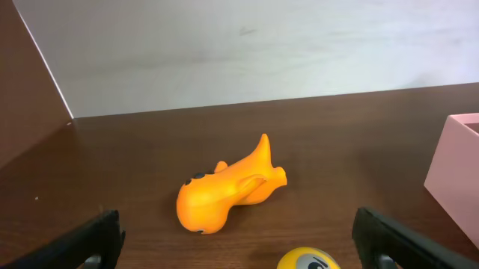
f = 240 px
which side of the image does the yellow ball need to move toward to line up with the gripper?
Left
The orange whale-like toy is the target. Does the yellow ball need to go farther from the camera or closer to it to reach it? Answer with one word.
Farther
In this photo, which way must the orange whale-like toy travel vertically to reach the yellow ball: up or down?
Down
